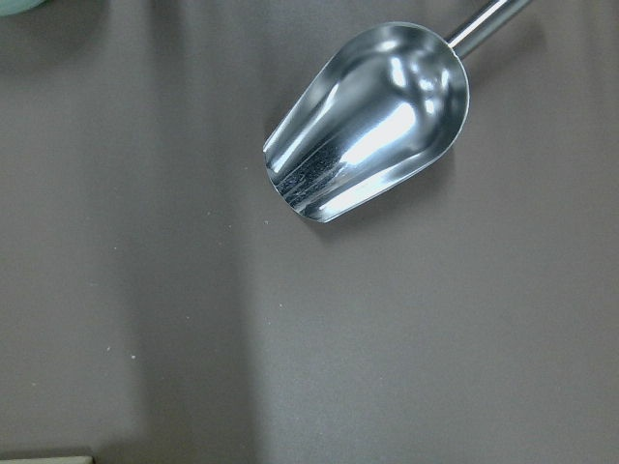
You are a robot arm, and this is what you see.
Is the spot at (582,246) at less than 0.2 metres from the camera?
No.
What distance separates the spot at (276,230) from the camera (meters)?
0.332 metres.
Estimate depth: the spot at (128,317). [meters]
0.335 metres.
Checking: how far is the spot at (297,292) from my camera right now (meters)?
0.333 metres.
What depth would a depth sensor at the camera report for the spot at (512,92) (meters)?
0.326 metres.
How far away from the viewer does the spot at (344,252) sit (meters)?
0.331 metres.
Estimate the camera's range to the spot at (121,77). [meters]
0.330 metres.
